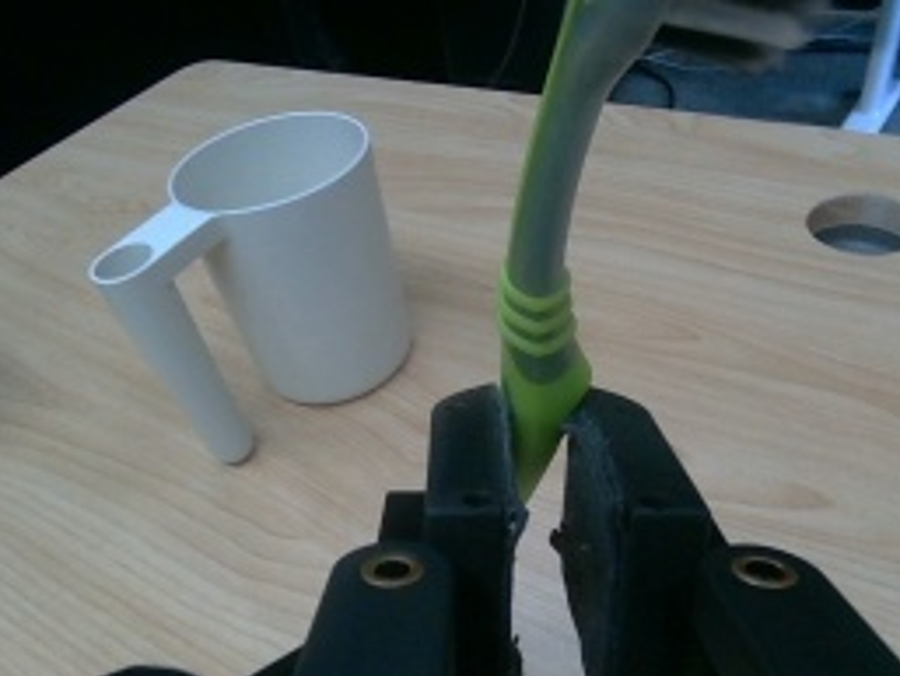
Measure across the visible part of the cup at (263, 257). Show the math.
Physical size ≈ 11.3 cm
Endpoints: (196, 152), (353, 397)
Apparent size = √((353 − 196)² + (397 − 152)²) = 291 px
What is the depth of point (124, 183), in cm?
50.8
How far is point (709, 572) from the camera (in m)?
0.072
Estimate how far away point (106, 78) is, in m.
1.185
